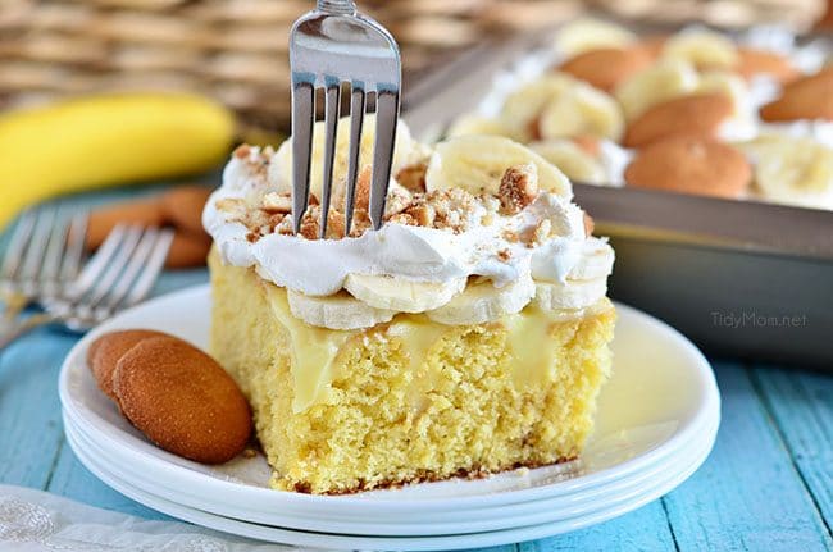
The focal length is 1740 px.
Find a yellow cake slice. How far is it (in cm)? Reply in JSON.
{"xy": [412, 327], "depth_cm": 39.9}
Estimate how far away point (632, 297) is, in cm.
49.1
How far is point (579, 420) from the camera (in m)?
0.424
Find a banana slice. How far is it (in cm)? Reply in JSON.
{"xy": [342, 155], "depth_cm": 43.0}
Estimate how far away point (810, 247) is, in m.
0.463
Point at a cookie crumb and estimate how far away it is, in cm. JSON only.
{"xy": [518, 188], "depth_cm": 41.0}
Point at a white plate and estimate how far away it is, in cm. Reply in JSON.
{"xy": [618, 450], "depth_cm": 42.2}
